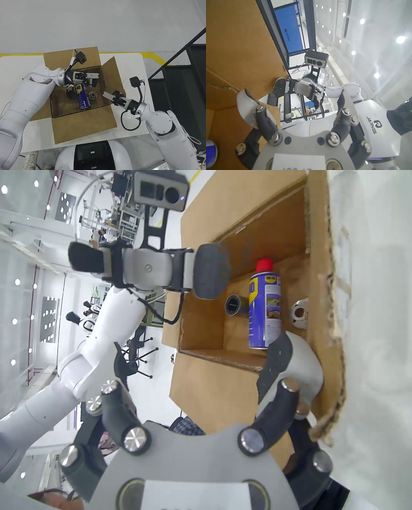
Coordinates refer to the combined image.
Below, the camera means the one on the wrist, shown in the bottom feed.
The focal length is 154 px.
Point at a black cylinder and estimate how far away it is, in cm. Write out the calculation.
Position in the image: (233, 304)
Edge pixels: (235, 315), (238, 295)
Size in the image = √((238 - 235)² + (315 - 295)²) = 20 px
Real size ≈ 4.8 cm
Depth = focal length · real size / size in the image = 154 · 4.8 / 20 = 37.0 cm
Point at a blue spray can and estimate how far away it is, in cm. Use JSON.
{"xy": [265, 311], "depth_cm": 30.8}
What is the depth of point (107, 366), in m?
0.093
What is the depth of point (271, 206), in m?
0.199
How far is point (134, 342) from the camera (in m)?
2.757
